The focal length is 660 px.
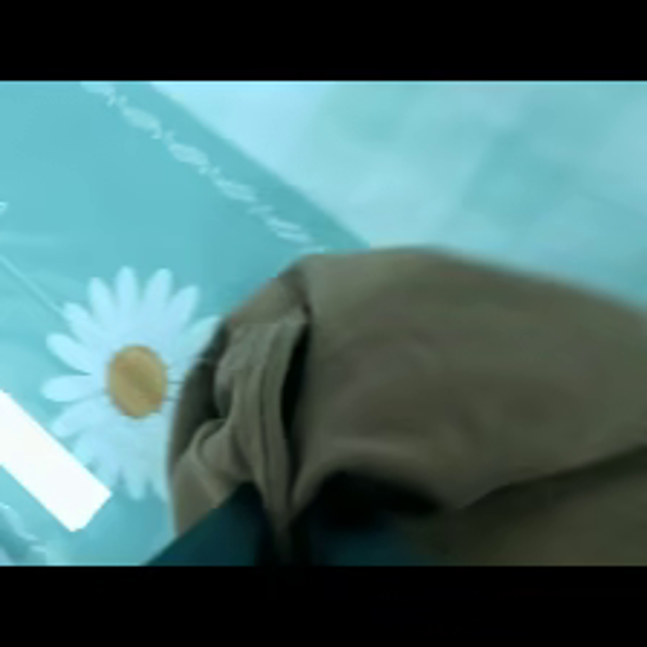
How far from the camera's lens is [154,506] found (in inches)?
14.08

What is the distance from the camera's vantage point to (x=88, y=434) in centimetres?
37.2

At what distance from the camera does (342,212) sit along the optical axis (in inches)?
12.59

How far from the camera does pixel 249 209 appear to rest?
337 millimetres

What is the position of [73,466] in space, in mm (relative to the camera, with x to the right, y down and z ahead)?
(-118, 61, 377)

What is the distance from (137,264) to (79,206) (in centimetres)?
5.2

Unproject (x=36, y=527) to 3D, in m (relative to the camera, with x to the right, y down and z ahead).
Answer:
(-0.143, 0.098, 0.386)

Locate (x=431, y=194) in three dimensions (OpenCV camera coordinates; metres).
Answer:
(0.070, -0.076, 0.305)

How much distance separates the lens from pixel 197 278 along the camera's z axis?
347mm

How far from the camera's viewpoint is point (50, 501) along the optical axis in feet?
1.26

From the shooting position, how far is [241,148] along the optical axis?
1.123 feet

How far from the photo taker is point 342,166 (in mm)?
321

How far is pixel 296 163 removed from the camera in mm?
329

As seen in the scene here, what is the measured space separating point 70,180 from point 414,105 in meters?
0.19

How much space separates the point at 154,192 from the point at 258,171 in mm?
61

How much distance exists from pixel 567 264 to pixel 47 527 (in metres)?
0.31

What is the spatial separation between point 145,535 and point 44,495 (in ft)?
0.23

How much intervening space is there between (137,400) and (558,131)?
9.62 inches
